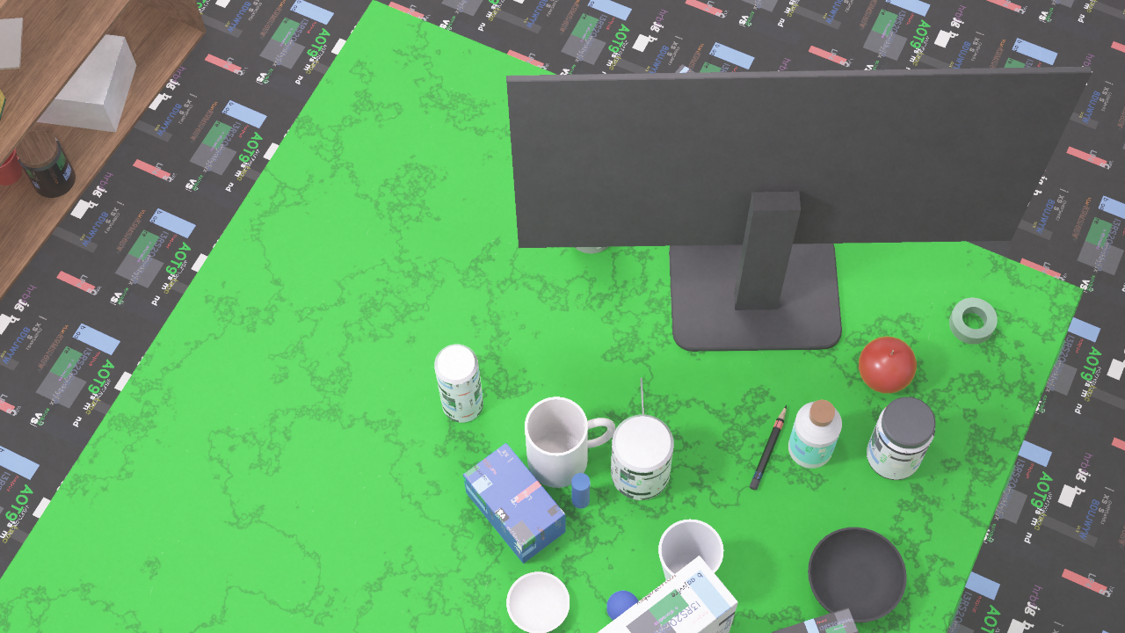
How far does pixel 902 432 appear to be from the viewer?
2067 mm

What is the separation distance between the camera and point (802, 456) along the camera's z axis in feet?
7.058

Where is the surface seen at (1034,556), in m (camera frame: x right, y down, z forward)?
(0.802, 0.408, 2.942)

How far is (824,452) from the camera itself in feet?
6.990

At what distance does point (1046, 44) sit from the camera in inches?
133.11

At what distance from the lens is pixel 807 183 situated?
6.604 ft

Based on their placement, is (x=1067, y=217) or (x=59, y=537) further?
(x=1067, y=217)

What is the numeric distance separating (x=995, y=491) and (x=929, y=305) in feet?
0.864

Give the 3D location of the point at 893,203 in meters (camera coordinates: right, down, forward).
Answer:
(0.393, -0.134, 2.059)

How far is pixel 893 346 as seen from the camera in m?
2.175

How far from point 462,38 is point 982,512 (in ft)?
3.180

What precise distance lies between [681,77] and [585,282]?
0.531m

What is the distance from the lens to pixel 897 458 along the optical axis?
2.098 m

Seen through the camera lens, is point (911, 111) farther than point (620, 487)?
No

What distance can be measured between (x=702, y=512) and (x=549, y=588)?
8.42 inches

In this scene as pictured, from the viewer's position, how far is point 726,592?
187.1cm

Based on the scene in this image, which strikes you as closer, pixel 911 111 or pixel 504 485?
pixel 911 111
